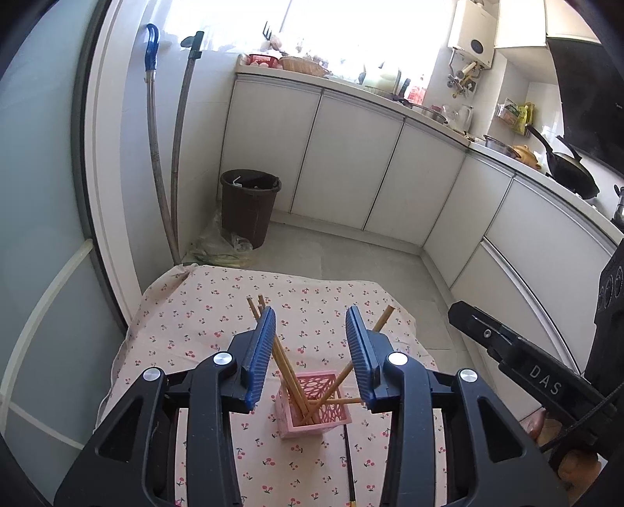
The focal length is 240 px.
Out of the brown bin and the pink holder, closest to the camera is the pink holder.
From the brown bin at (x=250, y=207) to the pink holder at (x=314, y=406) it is 0.783 m.
